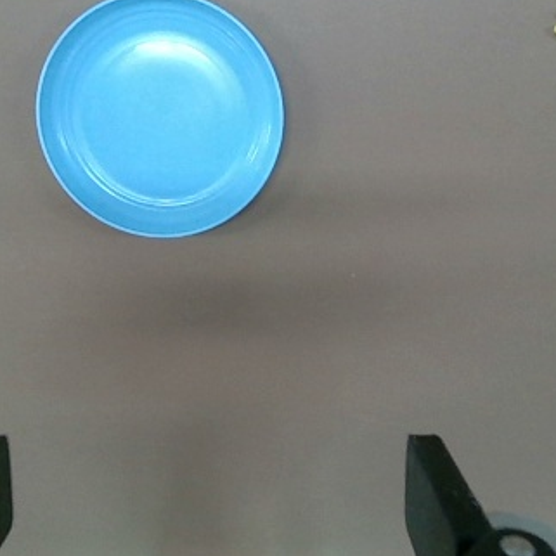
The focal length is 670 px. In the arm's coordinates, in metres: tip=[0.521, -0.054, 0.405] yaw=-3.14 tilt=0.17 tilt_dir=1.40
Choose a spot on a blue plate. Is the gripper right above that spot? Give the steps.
Blue plate: at (158, 113)
Where the gripper would land: (253, 150)
Offset right in the image ≈ -0.077 m
Offset up in the image ≈ 0.031 m
Image right, in the arm's axes = (cos(yaw), sin(yaw)) = (cos(-3.14), sin(-3.14)) = (-1.000, -0.002)
Image up, in the arm's axes = (-sin(yaw), cos(yaw)) = (0.002, -1.000)
Move = offset right × image right + offset up × image up = -0.077 × (-1.000, -0.002) + 0.031 × (0.002, -1.000) = (0.077, -0.031) m
Target = tip + move = (0.521, -0.054) + (0.077, -0.031) = (0.598, -0.085) m
Length of the move = √(0.077² + (-0.031)²) = 0.083 m
Lined up (within 0.02 m)? 0.083 ≥ 0.02, so no
